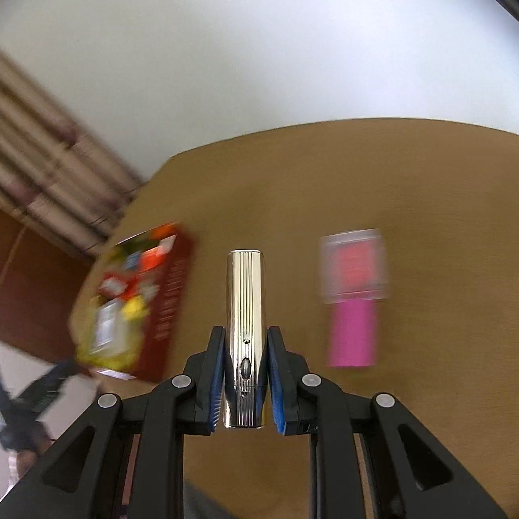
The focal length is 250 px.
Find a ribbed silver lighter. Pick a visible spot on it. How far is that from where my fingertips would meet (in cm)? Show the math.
Where the fingertips would meet: pixel (247, 343), depth ≈ 12.9 cm
Ribbed silver lighter: pixel (245, 319), depth ≈ 10.8 cm
Forward = object depth - fingertip depth = 10.8 - 12.9 = -2.1 cm
Right of the fingertips ≈ -0.1 cm
Down from the fingertips ≈ -1.7 cm
Total distance = √(forward² + right² + down²) = √((-2.1)² + (-0.1)² + (-1.7)²) = 2.7 cm
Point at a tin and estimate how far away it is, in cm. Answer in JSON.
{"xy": [163, 304], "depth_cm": 35.9}
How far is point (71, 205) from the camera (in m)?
0.777
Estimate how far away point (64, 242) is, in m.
0.803
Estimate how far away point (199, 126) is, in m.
0.529
